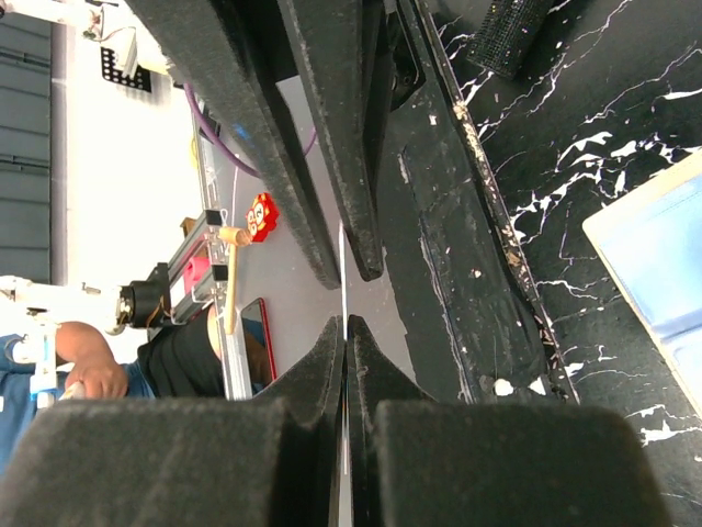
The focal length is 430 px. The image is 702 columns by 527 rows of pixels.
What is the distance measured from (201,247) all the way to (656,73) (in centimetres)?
76.1

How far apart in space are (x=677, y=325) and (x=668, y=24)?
6.88 inches

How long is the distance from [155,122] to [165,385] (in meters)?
2.06

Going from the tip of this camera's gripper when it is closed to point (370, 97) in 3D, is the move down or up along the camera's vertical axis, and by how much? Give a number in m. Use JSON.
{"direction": "up", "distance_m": 0.071}

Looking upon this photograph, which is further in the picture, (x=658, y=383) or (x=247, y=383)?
(x=247, y=383)

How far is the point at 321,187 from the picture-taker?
519mm

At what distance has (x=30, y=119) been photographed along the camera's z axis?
2093mm

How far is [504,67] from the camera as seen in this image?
1.009ft

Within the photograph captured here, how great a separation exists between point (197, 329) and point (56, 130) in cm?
191.2

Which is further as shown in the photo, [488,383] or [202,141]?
[202,141]

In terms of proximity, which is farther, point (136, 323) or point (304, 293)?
point (136, 323)

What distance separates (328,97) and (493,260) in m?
0.27

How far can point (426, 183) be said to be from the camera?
397 mm

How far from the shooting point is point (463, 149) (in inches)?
14.38

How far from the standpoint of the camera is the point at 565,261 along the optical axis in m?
0.29

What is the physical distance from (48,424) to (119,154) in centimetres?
264.7

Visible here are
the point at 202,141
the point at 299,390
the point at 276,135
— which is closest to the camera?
the point at 299,390

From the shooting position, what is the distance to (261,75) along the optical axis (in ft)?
0.36

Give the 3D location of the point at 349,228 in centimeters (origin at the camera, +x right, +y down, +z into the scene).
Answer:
(-0.1, -1.0, 11.5)

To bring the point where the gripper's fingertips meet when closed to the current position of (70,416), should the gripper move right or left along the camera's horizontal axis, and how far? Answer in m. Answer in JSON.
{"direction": "left", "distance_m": 0.020}

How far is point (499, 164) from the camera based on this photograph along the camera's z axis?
33.6 centimetres

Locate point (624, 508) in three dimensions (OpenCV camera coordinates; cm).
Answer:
(1.8, 1.6, 2.9)

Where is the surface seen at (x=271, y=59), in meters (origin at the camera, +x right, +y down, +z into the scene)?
(-0.025, -0.064, 0.132)

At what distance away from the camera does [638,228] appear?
252mm

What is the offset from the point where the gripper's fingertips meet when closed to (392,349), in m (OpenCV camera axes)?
(0.041, 0.061, 0.276)

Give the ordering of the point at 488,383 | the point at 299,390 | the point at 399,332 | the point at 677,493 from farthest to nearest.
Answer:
the point at 399,332 > the point at 488,383 > the point at 677,493 > the point at 299,390

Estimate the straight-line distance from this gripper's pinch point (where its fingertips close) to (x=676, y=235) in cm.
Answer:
20.8
